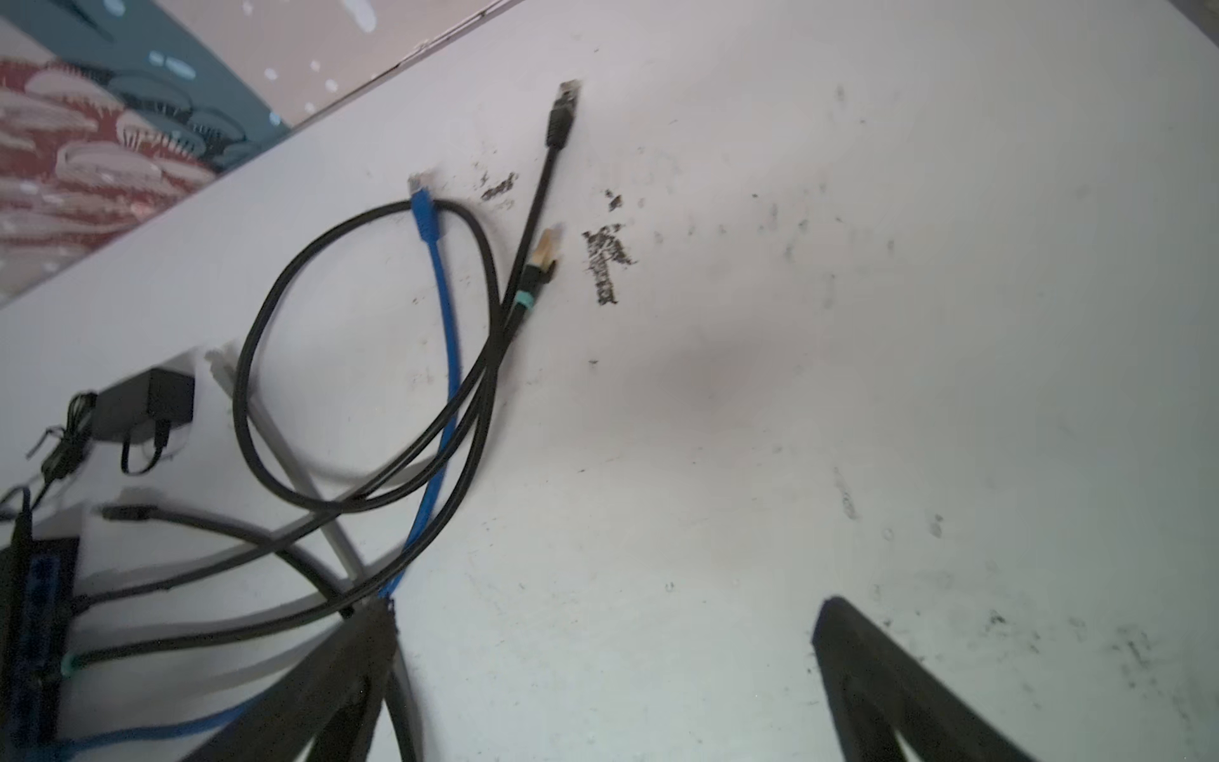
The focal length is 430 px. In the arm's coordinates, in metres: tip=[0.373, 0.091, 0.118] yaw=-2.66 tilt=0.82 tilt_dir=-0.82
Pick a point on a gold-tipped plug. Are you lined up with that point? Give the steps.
Gold-tipped plug: pixel (546, 248)
Going straight down, the gripper lands at: (667, 570)
Gap right in the image ≈ -0.058 m
Gap up in the image ≈ 0.157 m
Image right, in the arm's axes = (cos(yaw), sin(yaw)) = (cos(-2.66), sin(-2.66)) = (-0.886, -0.463)
Image up, in the arm's axes = (-sin(yaw), cos(yaw)) = (0.463, -0.886)
Move = gap right * image right + gap up * image up = -0.058 * (-0.886, -0.463) + 0.157 * (0.463, -0.886) = (0.124, -0.112) m
New position = tip + move = (0.373, 0.091) + (0.124, -0.112) = (0.497, -0.021) m
Length of the move = sqrt(0.124^2 + (-0.112)^2) = 0.167 m
Lined up (within 0.02 m)? 0.167 >= 0.02, so no
